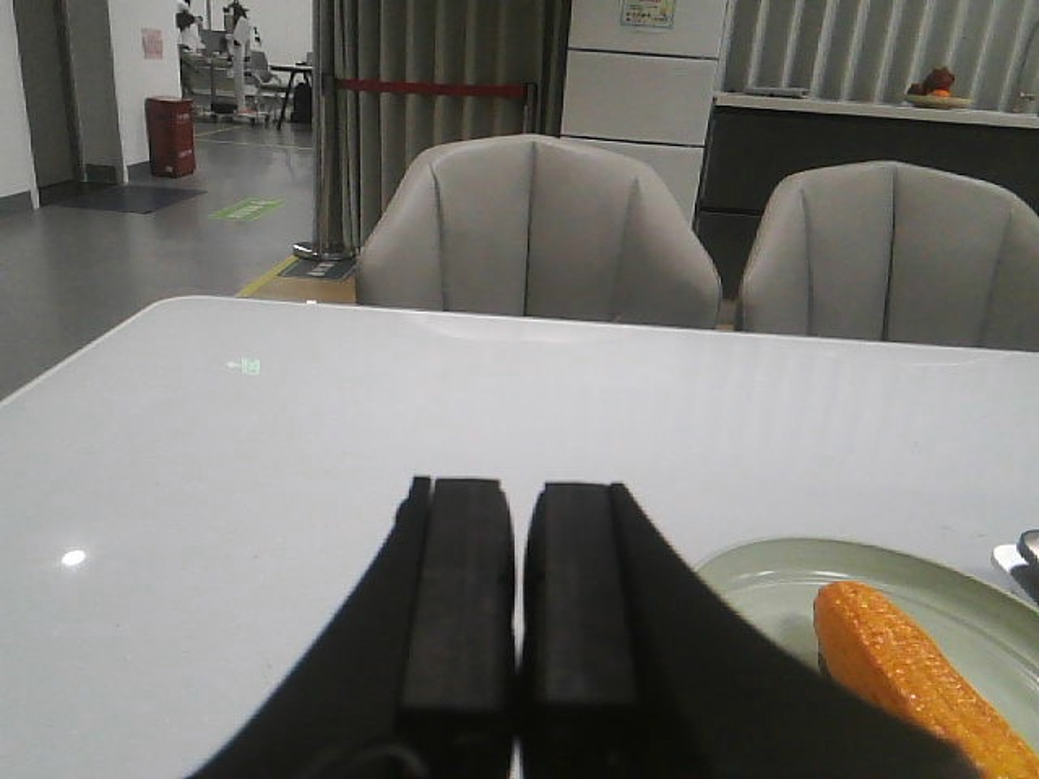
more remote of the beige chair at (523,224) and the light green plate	beige chair
